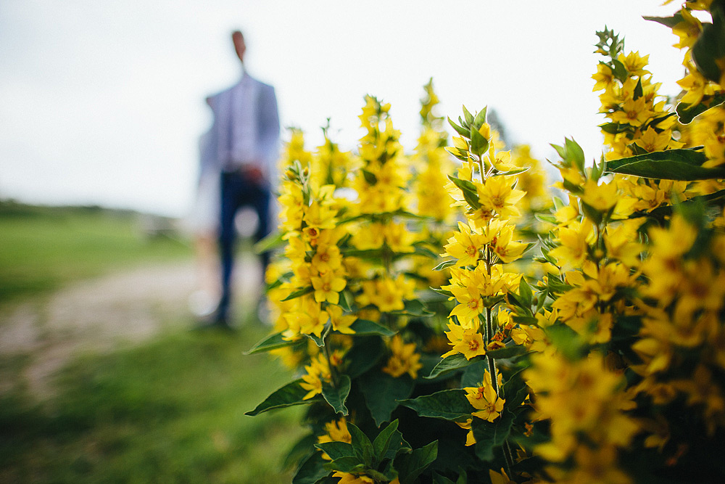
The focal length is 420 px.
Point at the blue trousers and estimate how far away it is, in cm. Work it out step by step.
Pixel: (228, 231)
Edge pixels: (222, 318), (246, 178)
Apparent size = sqrt((246 - 222)^2 + (318 - 178)^2) = 142 px
Physical size: about 88.1 cm
Distance from the camera = focal length * physical size / apparent size = 420 * 88.1 / 142 = 260.6 cm
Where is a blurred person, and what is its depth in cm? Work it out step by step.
Pixel: (243, 163)
Edge pixels: (228, 326), (243, 37)
Apparent size = sqrt((243 - 228)^2 + (326 - 37)^2) = 289 px
Physical size: about 170.8 cm
Distance from the camera = focal length * physical size / apparent size = 420 * 170.8 / 289 = 248.2 cm
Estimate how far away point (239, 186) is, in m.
2.552
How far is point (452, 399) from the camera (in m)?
0.771
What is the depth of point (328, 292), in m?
0.877
